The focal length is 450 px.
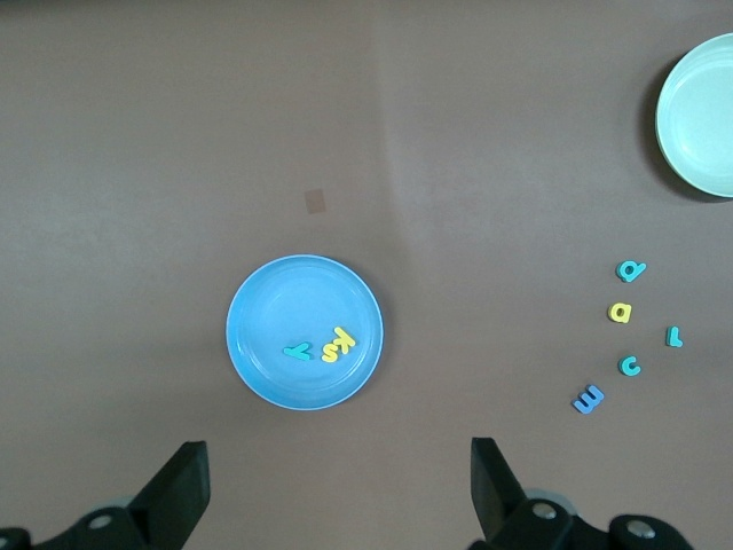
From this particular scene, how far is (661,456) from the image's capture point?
58.6cm

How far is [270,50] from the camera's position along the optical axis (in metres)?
0.558

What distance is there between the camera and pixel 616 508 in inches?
23.27

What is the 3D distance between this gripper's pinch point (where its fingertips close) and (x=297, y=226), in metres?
0.437

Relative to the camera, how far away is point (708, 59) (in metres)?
0.543

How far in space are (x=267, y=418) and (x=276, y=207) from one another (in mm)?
278

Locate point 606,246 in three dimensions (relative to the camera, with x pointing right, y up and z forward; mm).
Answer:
(306, 43, 571)

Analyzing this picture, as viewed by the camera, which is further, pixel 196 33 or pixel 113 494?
pixel 113 494

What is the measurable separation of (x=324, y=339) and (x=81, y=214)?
35.6cm

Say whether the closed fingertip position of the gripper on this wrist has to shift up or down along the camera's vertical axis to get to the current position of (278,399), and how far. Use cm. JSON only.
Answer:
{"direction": "down", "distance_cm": 9.1}

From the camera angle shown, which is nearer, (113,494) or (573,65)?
(573,65)

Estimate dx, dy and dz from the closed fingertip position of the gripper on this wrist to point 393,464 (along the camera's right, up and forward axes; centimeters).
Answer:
(4.1, -18.4, 42.7)

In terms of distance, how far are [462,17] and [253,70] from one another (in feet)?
0.889

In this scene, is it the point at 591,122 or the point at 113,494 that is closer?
the point at 591,122

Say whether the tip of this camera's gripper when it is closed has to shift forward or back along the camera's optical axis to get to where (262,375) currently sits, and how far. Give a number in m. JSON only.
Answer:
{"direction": "forward", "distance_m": 0.412}

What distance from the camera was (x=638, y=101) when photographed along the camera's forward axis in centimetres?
55.8

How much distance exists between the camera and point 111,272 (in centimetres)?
57.9

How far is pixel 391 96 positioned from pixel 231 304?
1.081 ft

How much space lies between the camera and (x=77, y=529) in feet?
0.330

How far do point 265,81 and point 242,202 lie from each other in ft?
0.508

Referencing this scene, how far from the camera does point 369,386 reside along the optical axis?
58.5 centimetres

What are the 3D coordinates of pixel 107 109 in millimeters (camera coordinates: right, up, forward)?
(-338, 219, 565)

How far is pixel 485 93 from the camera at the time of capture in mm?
560

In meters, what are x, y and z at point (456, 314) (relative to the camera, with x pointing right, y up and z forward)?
(0.112, -0.045, 0.578)

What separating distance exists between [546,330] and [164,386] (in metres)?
0.510
